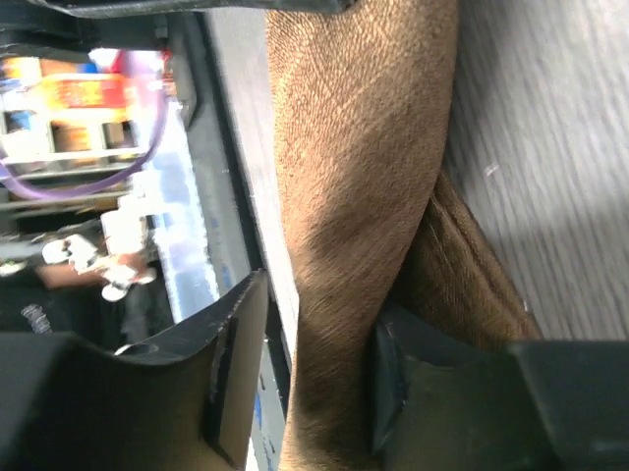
What distance is the surface at (566, 100) from the camera at?
around 0.075 m
Estimate depth: the surface at (217, 340).
around 0.080 m
In this picture, how far from the camera is the surface at (591, 135)?
around 0.072 m
how far away is the surface at (513, 209) from the camera in this shot
around 0.089 m
